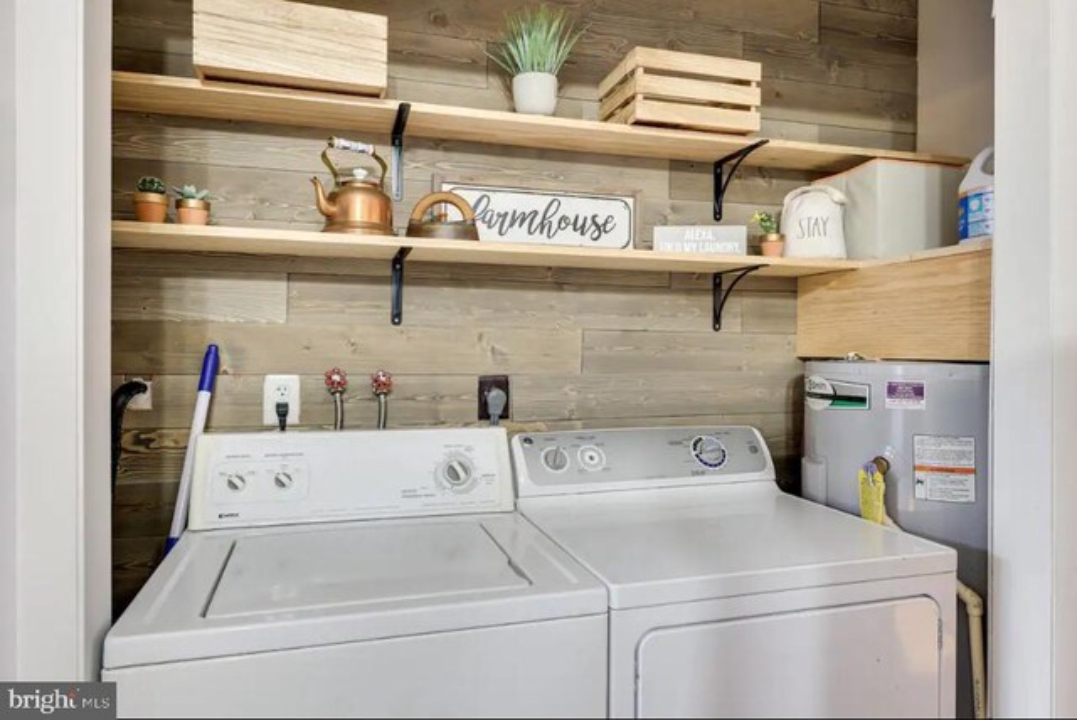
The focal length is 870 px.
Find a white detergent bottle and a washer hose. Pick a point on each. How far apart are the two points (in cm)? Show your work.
White detergent bottle: at (976, 199), depth ≈ 181.6 cm
Washer hose: at (118, 419), depth ≈ 176.9 cm
Difference across the image ≈ 181.9 cm
Depth difference = 181.6 - 176.9 = 4.7 cm
Distance = √(difference across the image² + depth difference²) = √(181.9² + 4.7²) = 182.0 cm
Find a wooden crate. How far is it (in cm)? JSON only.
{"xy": [684, 91], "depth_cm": 192.9}
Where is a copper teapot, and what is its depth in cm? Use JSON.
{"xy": [354, 194], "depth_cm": 177.7}
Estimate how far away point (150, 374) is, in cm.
187.2
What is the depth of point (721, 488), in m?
1.997
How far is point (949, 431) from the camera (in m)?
1.759
